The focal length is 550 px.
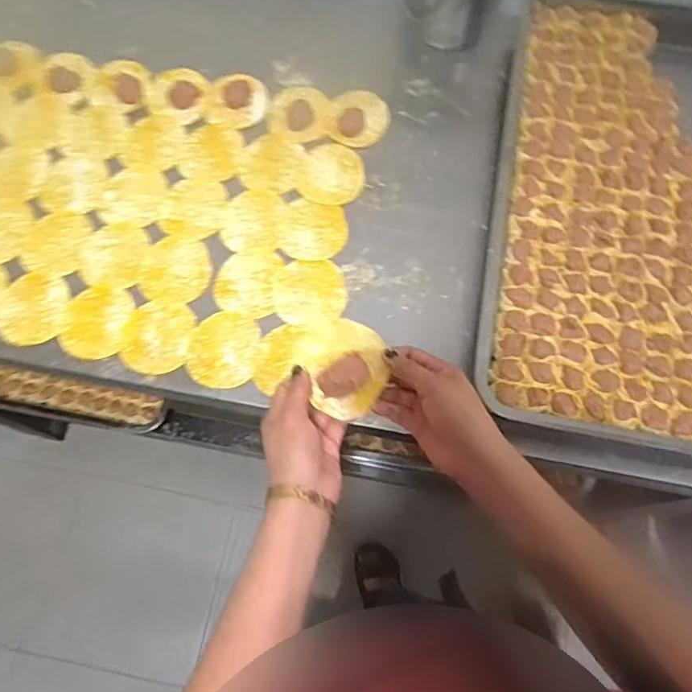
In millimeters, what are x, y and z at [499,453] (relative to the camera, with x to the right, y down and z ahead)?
(112, 79, 401)

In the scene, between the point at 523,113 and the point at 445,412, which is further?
the point at 523,113

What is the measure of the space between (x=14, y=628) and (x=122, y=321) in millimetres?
1033

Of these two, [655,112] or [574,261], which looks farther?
[655,112]

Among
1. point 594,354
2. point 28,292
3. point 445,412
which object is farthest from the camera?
point 28,292

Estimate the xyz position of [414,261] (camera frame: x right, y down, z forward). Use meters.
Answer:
(0.079, -0.095, 0.637)

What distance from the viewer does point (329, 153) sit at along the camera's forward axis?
0.689m

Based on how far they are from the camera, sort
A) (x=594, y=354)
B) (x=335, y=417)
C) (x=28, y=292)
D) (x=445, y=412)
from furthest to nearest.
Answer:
(x=28, y=292), (x=594, y=354), (x=335, y=417), (x=445, y=412)

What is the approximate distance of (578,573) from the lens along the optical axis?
37.6cm

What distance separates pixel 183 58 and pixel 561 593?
791 millimetres

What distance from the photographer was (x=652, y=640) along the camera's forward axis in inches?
13.65

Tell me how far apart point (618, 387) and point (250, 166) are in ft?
1.589

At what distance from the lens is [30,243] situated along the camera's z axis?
2.113 feet

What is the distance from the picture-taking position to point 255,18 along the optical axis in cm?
78.0

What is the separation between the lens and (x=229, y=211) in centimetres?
65.8

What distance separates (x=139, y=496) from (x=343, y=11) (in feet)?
3.596

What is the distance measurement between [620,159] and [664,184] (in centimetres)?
5.6

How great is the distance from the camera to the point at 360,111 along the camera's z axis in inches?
27.72

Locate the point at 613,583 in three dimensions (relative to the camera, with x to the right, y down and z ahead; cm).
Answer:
(18.3, 16.3, 37.1)

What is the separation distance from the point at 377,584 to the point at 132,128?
1.010 meters

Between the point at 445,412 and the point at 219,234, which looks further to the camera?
the point at 219,234

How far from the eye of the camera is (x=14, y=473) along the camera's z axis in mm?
1320

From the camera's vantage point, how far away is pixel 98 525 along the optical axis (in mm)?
1295
